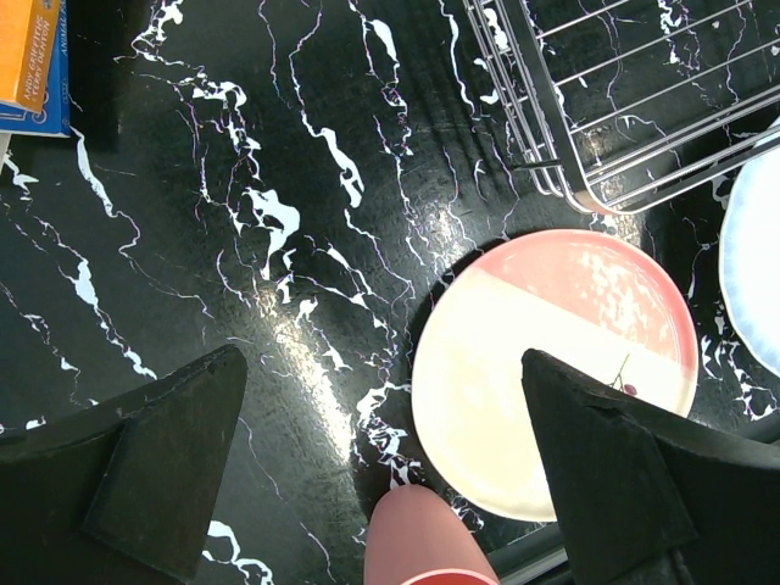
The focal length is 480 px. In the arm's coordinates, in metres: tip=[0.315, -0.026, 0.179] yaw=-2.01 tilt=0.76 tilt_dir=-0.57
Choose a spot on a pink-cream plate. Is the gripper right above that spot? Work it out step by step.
Pink-cream plate: at (578, 295)
Where the gripper would land: (357, 298)
Offset right in the image ≈ 0.152 m
Offset up in the image ≈ 0.003 m
Image right, in the arm's axes = (cos(yaw), sin(yaw)) = (cos(-2.01), sin(-2.01)) = (-0.425, -0.905)
Image up, in the arm's axes = (-sin(yaw), cos(yaw)) = (0.905, -0.425)
Move = offset right * image right + offset up * image up = 0.152 * (-0.425, -0.905) + 0.003 * (0.905, -0.425) = (-0.062, -0.139) m
Goal = tip + move = (0.315, -0.026) + (-0.062, -0.139) = (0.253, -0.165) m
Length of the move = sqrt((-0.062)^2 + (-0.139)^2) = 0.152 m
Lined up (within 0.02 m)? 0.152 >= 0.02, so no
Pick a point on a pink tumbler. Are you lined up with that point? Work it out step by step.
Pink tumbler: at (418, 542)
Where the gripper would land: (357, 298)
Offset right in the image ≈ 0.031 m
Offset up in the image ≈ -0.127 m
Image right, in the arm's axes = (cos(yaw), sin(yaw)) = (cos(-2.01), sin(-2.01)) = (-0.425, -0.905)
Image up, in the arm's axes = (-sin(yaw), cos(yaw)) = (0.905, -0.425)
Move = offset right * image right + offset up * image up = 0.031 * (-0.425, -0.905) + (-0.127) * (0.905, -0.425) = (-0.128, 0.026) m
Goal = tip + move = (0.315, -0.026) + (-0.128, 0.026) = (0.187, 0.000) m
Length of the move = sqrt((-0.128)^2 + 0.026^2) = 0.131 m
Lined up (within 0.02 m)? 0.131 >= 0.02, so no
